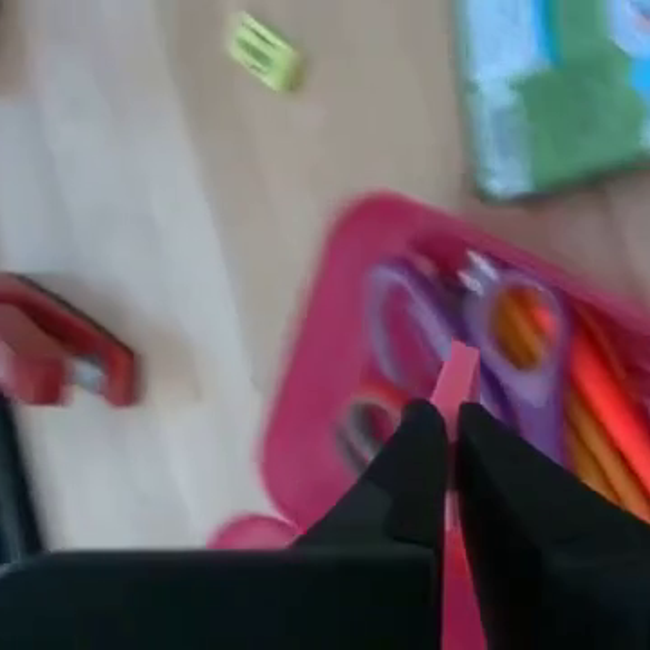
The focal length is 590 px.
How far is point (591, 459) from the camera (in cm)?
18.9
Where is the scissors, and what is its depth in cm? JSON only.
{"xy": [448, 315], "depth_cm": 20.6}
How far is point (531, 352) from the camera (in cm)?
19.5
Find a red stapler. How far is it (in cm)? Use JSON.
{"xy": [46, 351], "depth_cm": 34.5}
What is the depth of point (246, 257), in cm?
29.7
